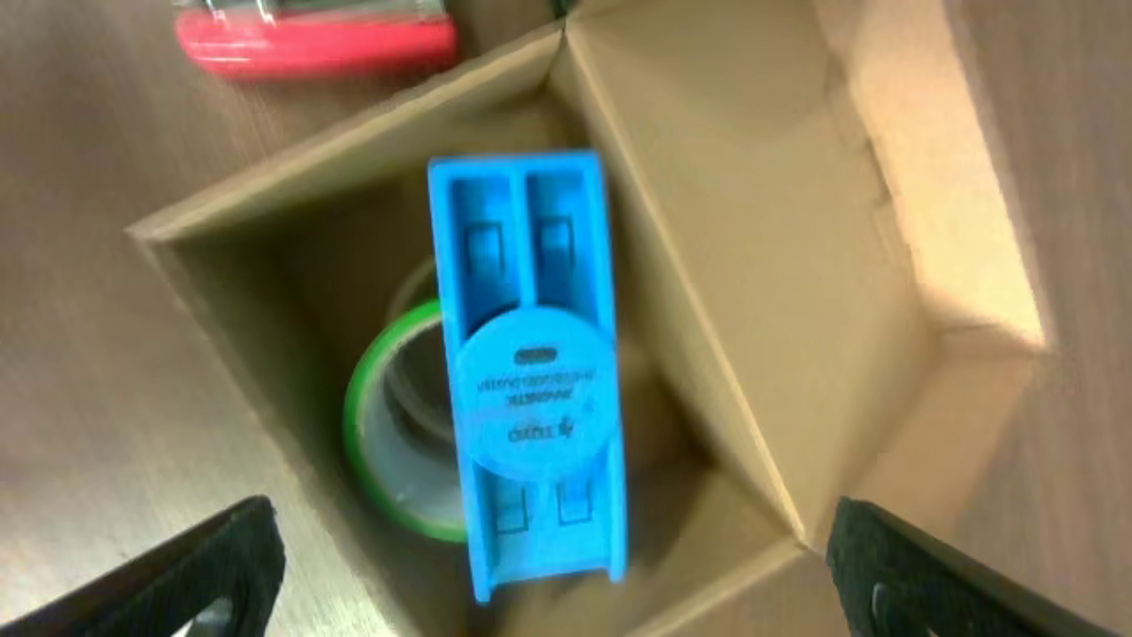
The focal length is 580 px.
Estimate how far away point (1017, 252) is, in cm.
22.9
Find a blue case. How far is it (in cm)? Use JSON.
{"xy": [520, 230], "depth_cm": 17.2}
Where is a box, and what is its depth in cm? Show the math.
Position in the image: (835, 344)
Edge pixels: (274, 434), (1007, 190)
Apparent span = sqrt((1007 - 274)**2 + (434 - 190)**2) = 773 px
Actual span ~ 27.9 cm
Distance = focal length * actual span / apparent span = 580 * 27.9 / 773 = 20.9 cm
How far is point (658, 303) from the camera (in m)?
0.21
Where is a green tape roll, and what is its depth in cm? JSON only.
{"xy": [407, 471], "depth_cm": 22.0}
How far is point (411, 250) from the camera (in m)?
0.26
